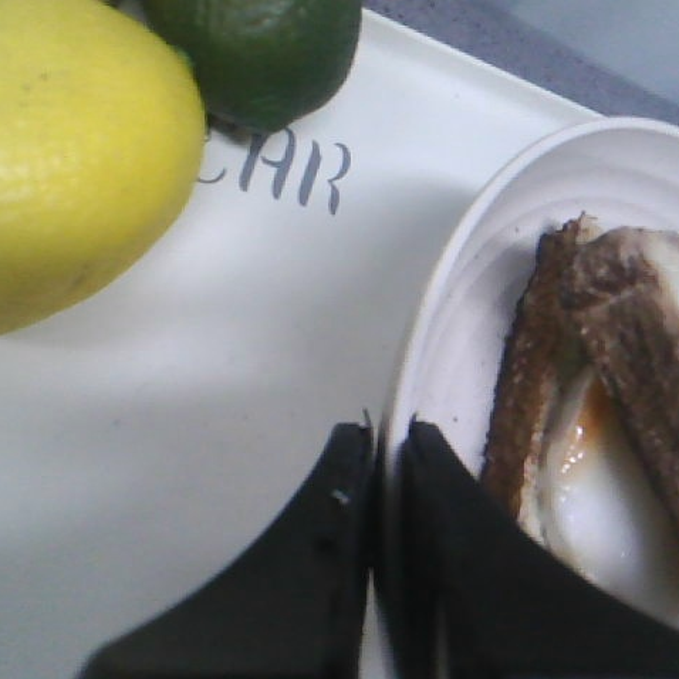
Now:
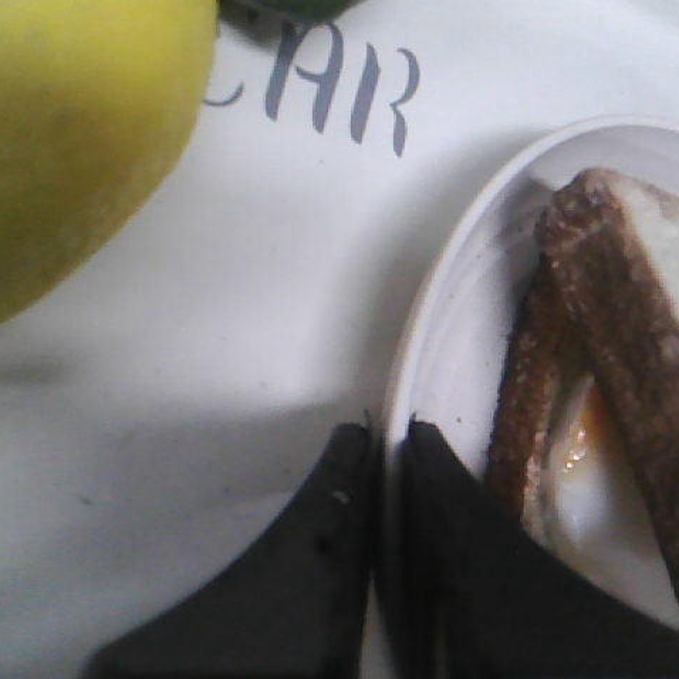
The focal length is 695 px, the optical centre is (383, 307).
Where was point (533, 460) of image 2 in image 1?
moved
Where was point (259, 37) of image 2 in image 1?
[237, 138]
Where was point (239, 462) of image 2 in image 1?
[216, 407]
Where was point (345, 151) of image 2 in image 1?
[294, 212]
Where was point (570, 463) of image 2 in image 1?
moved
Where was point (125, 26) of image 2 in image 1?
[156, 148]
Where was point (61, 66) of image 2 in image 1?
[126, 167]
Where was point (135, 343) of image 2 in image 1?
[152, 328]
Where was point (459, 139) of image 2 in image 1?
[380, 204]
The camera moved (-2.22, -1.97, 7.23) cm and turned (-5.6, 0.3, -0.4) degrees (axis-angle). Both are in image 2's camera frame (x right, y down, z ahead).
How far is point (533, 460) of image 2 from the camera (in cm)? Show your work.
In image 1: it moved, so can't triangulate
Estimated depth ≈ 14.8 cm
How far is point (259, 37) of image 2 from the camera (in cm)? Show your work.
In image 1: (237, 138)
Lens distortion: small
Without the rotation = (237, 138) rotated by (5.6, -0.3, 0.4) degrees = (230, 63)
Disparity in x = 230 - 259 = -29 px
Pixels from centre = 230 - 383 = -153 px
Depth = (focal length · move right - pixels from centre · move ahead) / disparity = (695 · (-2.22) - (-153) · 7.23) / (-29) = (-1542.9 - (-1106.19)) / (-29) = -436.71 / (-29) = 15.1 cm
